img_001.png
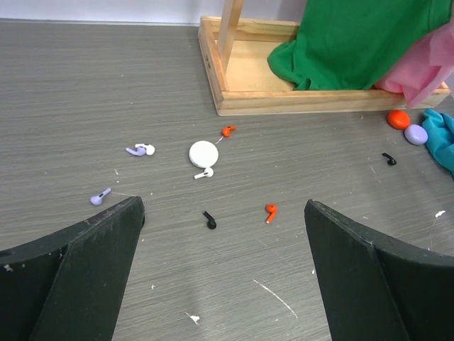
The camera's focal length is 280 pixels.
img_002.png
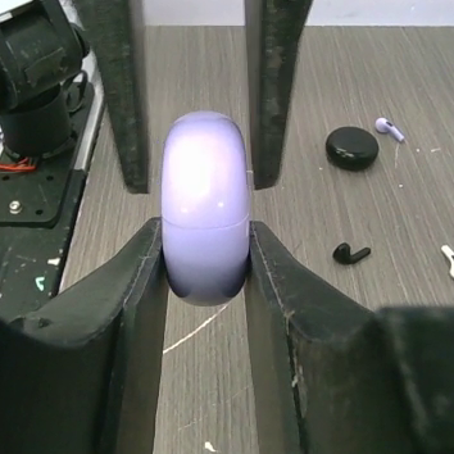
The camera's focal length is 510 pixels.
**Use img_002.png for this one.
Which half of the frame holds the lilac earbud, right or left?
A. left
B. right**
B.

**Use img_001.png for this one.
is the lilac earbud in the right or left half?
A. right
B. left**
B.

